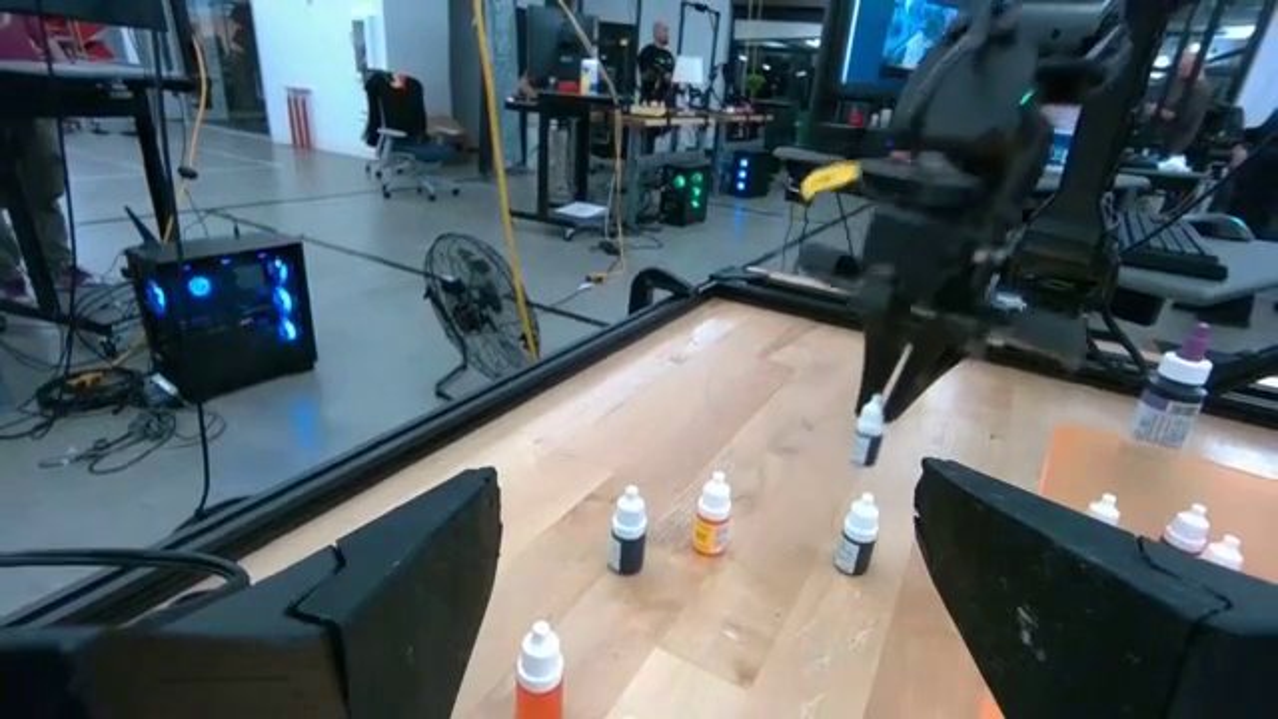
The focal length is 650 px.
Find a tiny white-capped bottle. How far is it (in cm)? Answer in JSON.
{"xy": [871, 422], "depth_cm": 42.8}
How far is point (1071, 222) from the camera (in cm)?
59.6
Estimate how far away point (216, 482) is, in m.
1.600
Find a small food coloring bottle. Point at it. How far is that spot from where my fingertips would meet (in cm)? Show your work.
Where the fingertips would meet: at (704, 479), depth ~ 11.0 cm
Small food coloring bottle: at (715, 492), depth ~ 36.2 cm
Forward = object depth - fingertip depth = 36.2 - 11.0 = 25.2 cm
Right of the fingertips ~ 3.0 cm
Down from the fingertips ~ 5.1 cm
Distance = sqrt(forward**2 + right**2 + down**2) = sqrt(25.2**2 + 3.0**2 + 5.1**2) = 25.9 cm
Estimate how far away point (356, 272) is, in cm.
314.7
